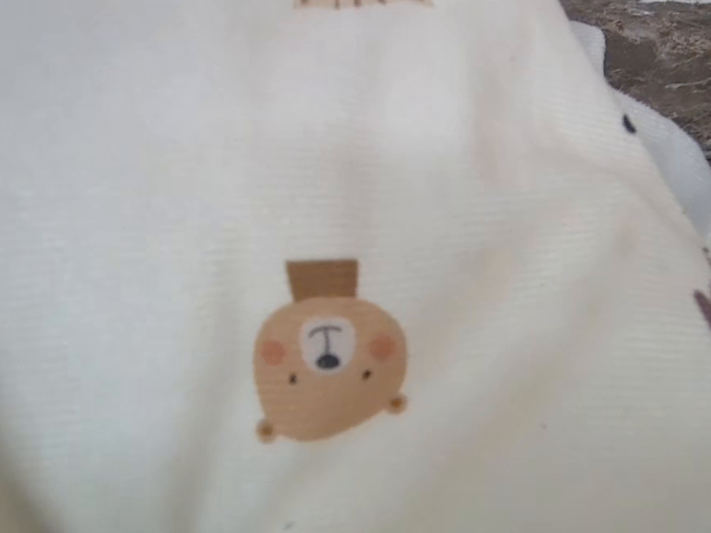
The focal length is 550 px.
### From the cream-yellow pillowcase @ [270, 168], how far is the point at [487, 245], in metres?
0.042 m

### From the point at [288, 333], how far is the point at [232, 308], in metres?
0.010 m

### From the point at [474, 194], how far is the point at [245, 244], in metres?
0.043 m

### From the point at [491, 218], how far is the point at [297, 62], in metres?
0.047 m

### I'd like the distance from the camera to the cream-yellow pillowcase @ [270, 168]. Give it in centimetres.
10.3 cm

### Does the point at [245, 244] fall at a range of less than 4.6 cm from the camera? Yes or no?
no

